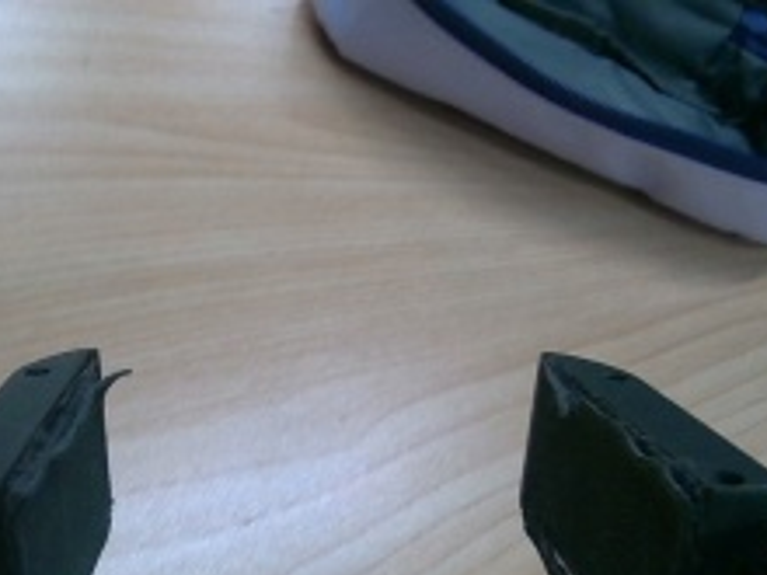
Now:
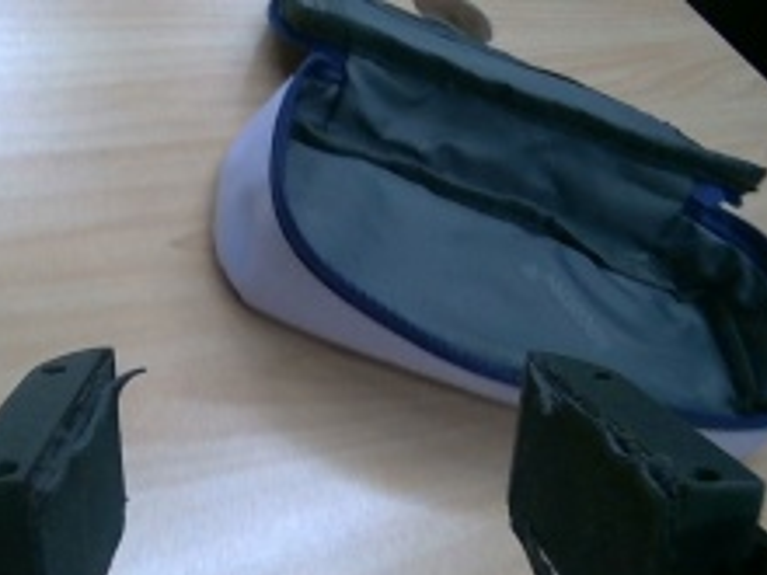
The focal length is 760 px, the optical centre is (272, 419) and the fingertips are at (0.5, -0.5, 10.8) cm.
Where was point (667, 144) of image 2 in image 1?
out of view
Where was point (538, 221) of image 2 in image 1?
[595, 42]
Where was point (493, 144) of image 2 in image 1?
out of view
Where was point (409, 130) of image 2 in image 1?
out of view
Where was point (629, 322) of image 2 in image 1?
[677, 128]
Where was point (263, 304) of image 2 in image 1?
[358, 57]
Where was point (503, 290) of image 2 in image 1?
[566, 87]
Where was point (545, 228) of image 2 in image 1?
[602, 49]
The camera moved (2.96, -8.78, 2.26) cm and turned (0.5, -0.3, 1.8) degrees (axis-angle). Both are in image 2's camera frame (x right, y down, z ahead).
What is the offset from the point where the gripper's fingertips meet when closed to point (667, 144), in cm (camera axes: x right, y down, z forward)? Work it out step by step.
Same point in image 1: out of view, so can't triangulate
Depth by eye ≈ 30.1 cm
Right of the camera ≈ 15.8 cm
Down from the camera ≈ -11.0 cm
Offset = (right, down, depth) − fingertips = (15.8, -11.0, 30.1) − (0.5, -0.5, 10.8) = (15.3, -10.5, 19.3) cm
Between the fingers? no
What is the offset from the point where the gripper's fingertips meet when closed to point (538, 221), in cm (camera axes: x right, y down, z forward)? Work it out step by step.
Same point in image 1: (595, 42)
Lens distortion: small
With the camera's turn undone = (595, 42) rotated by (-0.5, 0.3, -1.8) degrees = (586, 39)
Parallax in y = 39 − 221 = -182 px
Pixels from centre = 39 − 419 = -380 px
Depth = (focal length × move down − pixels from centre × move ahead) / parallax = (760 × (-8.78) − (-380) × 2.26) / (-182) = (-6672.8 − (-858.8)) / (-182) = -5814 / (-182) = 31.9 cm
Right of the camera = (x − centre x) × depth / focal length = (538 − 272) × 31.9 / 760 = 11.2 cm
Down from the camera = (y − centre y) × depth / focal length = (221 − 419) × 31.9 / 760 = -8.3 cm
Offset = (right, down, depth) − fingertips = (11.2, -8.3, 31.9) − (0.5, -0.5, 10.8) = (10.7, -7.8, 21.1) cm
Between the fingers? no
